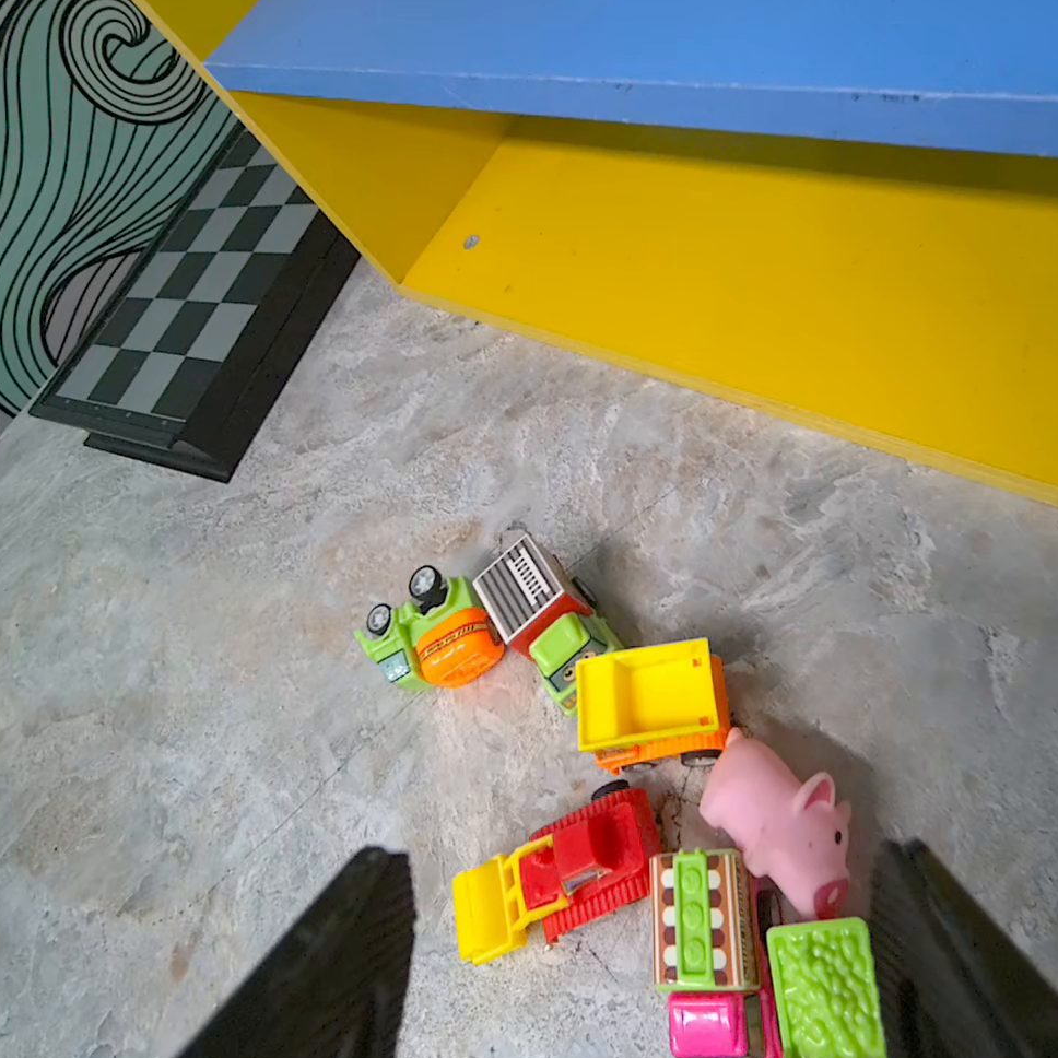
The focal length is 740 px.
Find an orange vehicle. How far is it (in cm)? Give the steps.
Position in the image: (654, 708)
Endpoints: (577, 716), (727, 699)
Apparent span = √((727 − 577)² + (716 − 699)²) = 151 px
True span ≈ 4.5 cm
Depth = focal length × true span / apparent span = 740 × 4.5 / 151 = 22.1 cm
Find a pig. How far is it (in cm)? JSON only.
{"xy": [785, 822], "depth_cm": 19.2}
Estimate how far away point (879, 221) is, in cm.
29.0
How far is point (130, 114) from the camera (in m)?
0.588
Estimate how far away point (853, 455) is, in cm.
25.8
